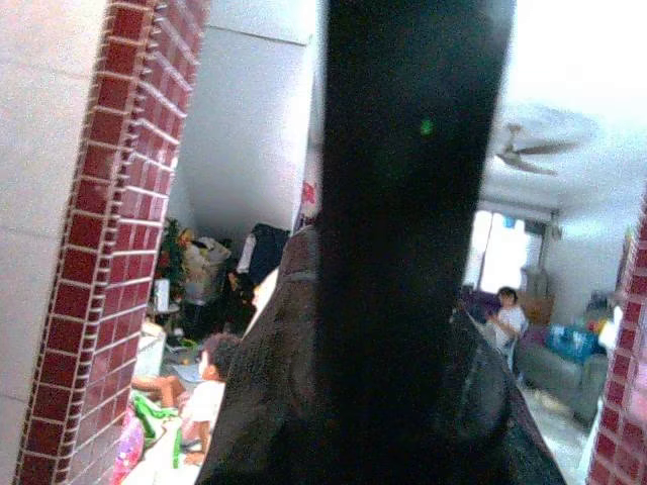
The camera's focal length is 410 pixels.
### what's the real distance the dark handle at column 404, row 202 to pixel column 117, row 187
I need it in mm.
589 millimeters

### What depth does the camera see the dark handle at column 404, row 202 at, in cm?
6.0 centimeters

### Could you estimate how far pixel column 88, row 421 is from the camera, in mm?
591 millimeters

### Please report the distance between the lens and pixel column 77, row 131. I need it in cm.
54.7 centimeters

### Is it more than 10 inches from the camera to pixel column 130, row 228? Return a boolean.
true

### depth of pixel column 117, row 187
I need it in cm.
56.1 centimeters

